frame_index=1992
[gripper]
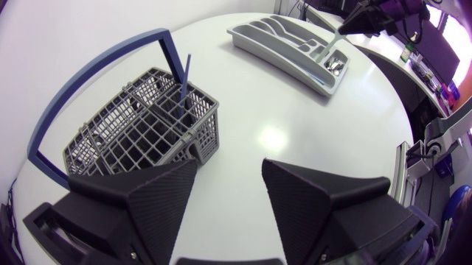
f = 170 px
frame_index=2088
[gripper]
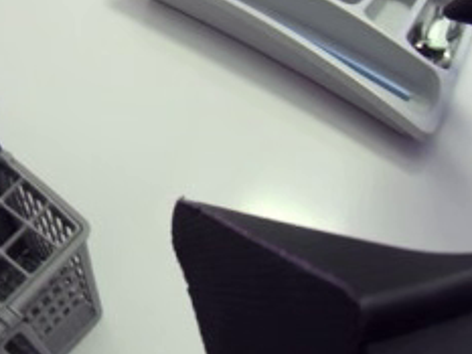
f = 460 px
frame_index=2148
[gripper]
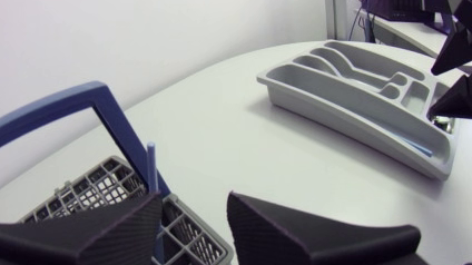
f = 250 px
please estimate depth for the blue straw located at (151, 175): Approx. 138 millimeters.
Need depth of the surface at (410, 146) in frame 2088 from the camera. Approx. 397 millimeters.
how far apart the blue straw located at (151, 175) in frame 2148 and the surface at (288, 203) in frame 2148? Approx. 194 millimeters.
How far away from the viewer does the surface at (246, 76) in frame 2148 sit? Approx. 592 millimeters.
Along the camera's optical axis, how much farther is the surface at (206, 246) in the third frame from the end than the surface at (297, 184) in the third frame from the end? Approx. 141 millimeters.
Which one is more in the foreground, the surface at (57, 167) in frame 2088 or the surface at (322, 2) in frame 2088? The surface at (57, 167) in frame 2088.
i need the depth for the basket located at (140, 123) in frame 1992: Approx. 186 millimeters.
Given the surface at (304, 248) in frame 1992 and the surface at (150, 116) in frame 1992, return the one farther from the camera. The surface at (150, 116) in frame 1992.
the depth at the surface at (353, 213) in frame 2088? Approx. 351 millimeters.
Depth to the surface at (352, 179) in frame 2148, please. Approx. 299 millimeters.
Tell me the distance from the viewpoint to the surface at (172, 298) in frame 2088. Approx. 295 millimeters.
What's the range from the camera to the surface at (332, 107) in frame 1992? Approx. 362 millimeters.
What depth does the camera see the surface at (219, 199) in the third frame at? Approx. 304 millimeters.
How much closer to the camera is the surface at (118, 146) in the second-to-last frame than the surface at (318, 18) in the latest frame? 717 millimeters.
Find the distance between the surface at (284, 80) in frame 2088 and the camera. Approx. 426 millimeters.
